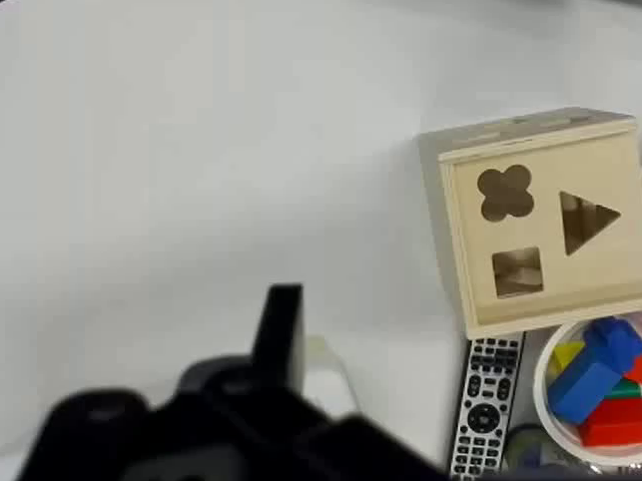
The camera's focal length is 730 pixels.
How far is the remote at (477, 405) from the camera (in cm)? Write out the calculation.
Actual span ≈ 5.0 cm
Edge pixels: (458, 402), (510, 411)
Span in pixels = √((510 − 458)² + (411 − 402)²) = 53 px
Depth = focal length × actual span ÷ span in pixels = 730 × 5.0 ÷ 53 = 68.9 cm
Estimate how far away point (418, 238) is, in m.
0.662
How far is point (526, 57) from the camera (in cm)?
63.1
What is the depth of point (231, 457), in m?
0.109
